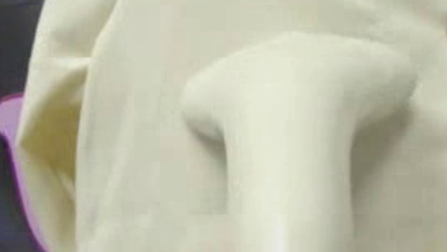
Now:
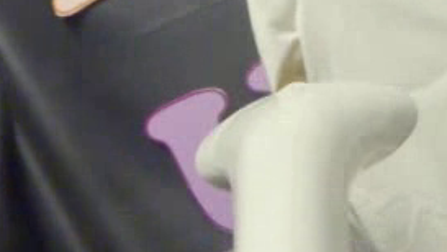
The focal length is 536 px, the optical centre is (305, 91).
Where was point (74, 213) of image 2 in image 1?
out of view
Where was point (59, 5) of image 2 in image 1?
out of view
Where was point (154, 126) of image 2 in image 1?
out of view
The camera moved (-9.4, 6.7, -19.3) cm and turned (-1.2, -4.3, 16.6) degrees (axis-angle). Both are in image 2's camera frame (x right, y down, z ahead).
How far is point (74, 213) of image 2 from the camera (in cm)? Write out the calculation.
Same point in image 1: out of view, so can't triangulate
Depth by eye ≈ 78.5 cm
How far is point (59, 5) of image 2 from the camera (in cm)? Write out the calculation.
Same point in image 1: out of view, so can't triangulate
Depth by eye ≈ 87.5 cm
